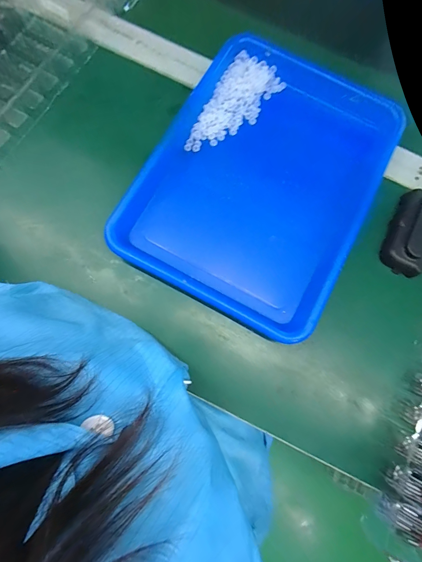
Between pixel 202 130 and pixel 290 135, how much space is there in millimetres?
116

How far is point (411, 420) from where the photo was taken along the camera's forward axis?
30.2cm

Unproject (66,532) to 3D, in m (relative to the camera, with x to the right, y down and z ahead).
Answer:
(-0.068, 0.119, 0.134)

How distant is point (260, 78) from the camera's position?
0.376 meters

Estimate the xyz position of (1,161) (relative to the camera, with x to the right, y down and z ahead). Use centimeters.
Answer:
(-25.7, -14.7, 34.8)

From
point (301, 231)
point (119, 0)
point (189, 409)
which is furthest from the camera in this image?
point (119, 0)

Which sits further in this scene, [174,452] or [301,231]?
[301,231]

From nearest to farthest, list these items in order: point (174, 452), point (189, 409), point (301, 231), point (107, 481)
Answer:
point (107, 481)
point (174, 452)
point (189, 409)
point (301, 231)

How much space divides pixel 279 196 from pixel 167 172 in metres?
0.141

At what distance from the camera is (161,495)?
15.7cm

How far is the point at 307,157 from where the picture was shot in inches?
14.31

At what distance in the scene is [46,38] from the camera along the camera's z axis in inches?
14.55

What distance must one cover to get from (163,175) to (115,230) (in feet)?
0.288

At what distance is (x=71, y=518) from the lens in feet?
0.455

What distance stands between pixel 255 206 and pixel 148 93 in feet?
0.673

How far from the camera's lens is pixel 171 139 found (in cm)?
34.1

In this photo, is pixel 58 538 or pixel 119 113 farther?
pixel 119 113

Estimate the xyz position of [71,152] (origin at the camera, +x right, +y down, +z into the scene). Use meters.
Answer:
(-0.184, -0.169, 0.375)

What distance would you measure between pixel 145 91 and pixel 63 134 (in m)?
0.121

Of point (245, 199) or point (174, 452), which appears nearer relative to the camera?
point (174, 452)

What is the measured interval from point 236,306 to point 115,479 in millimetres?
202

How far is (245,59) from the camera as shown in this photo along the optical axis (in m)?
0.375

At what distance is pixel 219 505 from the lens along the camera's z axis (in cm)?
17.2
